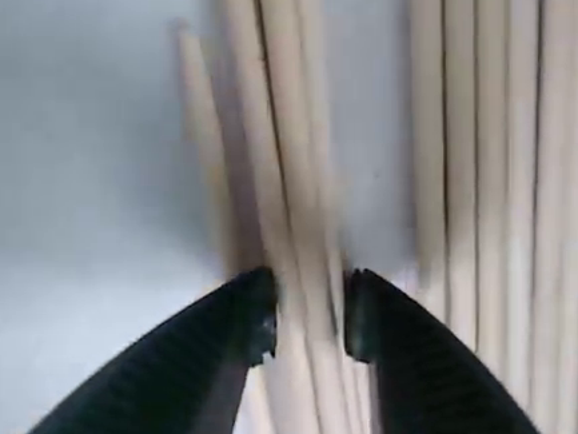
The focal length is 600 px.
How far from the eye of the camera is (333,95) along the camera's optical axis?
0.422 ft

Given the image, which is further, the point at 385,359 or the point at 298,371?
the point at 298,371

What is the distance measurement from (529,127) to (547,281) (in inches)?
1.59

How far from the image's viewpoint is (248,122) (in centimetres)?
12.5

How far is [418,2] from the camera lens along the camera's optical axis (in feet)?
0.400

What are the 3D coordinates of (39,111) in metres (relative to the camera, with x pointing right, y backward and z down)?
(-0.054, -0.130, -0.023)

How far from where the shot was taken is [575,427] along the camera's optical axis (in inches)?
6.47

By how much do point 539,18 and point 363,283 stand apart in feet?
0.219

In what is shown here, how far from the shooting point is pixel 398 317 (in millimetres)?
117

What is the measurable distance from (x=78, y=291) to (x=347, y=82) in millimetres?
80

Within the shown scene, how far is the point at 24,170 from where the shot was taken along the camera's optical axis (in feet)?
0.441

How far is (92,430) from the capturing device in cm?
8.7

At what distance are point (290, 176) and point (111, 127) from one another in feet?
0.135

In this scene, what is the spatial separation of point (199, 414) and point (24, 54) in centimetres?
8.3

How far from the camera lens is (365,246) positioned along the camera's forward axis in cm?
14.2

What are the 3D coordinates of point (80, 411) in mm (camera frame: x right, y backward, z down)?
(-30, -91, 28)

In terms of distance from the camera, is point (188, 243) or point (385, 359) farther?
point (188, 243)

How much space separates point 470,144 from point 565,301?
0.163ft

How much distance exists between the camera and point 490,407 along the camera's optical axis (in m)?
0.092

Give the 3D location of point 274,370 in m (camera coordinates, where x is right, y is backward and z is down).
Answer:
(-0.003, -0.146, 0.037)
